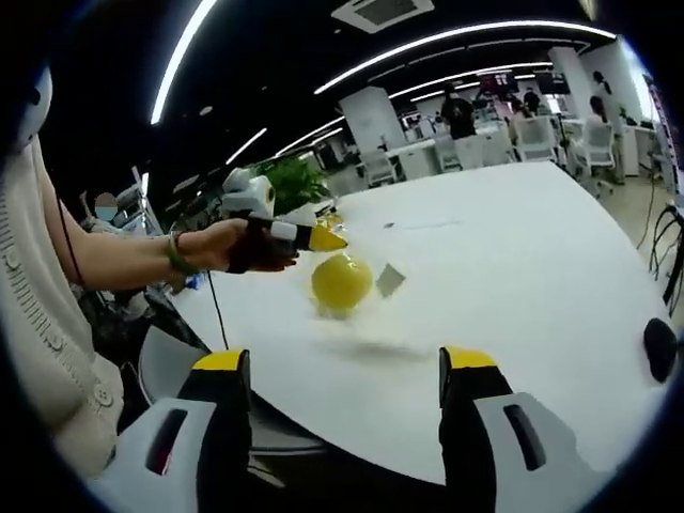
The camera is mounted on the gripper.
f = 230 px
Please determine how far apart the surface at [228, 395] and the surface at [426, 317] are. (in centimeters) 32.2cm
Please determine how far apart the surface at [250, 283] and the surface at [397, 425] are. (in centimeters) 70.2cm
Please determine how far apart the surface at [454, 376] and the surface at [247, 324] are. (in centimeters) 55.7cm
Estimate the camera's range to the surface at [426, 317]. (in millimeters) 330mm
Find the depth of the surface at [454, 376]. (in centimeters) 7.4cm
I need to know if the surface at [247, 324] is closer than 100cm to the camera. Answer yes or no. Yes
